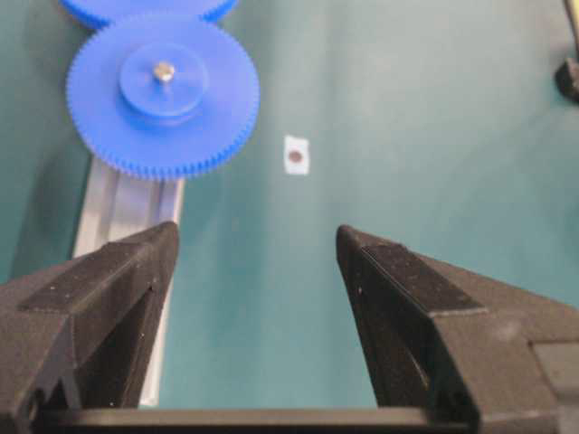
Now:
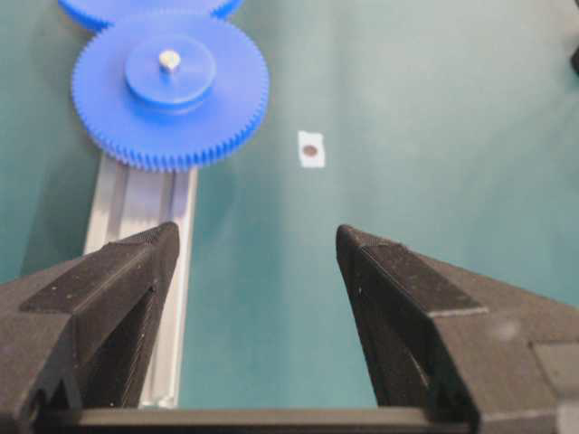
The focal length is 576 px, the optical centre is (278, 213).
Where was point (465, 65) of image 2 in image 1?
[451, 74]
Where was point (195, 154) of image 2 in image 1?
[185, 167]
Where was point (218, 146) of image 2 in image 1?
[207, 160]
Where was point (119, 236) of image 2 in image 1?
[110, 237]
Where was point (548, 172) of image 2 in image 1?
[520, 188]
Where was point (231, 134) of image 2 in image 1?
[219, 148]
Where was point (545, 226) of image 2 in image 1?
[512, 242]
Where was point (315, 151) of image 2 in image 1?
[300, 157]
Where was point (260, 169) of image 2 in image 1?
[246, 173]
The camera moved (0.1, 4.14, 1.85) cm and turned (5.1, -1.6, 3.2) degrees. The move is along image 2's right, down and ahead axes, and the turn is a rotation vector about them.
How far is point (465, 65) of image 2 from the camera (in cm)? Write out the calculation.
In image 1: (451, 74)
Lens distortion: small
Without the rotation = (451, 74) rotated by (-5.1, 1.6, -3.2) degrees = (459, 117)
Parallax in y = 117 - 65 = 52 px
Pixels from centre = 117 - 213 = -96 px
Depth = (focal length * move down - pixels from centre * move ahead) / parallax = (576 * 4.14 - (-96) * 1.85) / 52 = (2384.64 - (-177.6)) / 52 = 2562.24 / 52 = 49.3 cm
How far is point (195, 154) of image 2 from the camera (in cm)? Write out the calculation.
In image 1: (185, 167)
Lens distortion: small
Without the rotation = (185, 167) rotated by (-5.1, 1.6, -3.2) degrees = (201, 223)
Parallax in y = 223 - 154 = 69 px
Pixels from centre = 223 - 213 = 10 px
Depth = (focal length * move down - pixels from centre * move ahead) / parallax = (576 * 4.14 - 10 * 1.85) / 69 = (2384.64 - 18.5) / 69 = 2366.14 / 69 = 34.3 cm
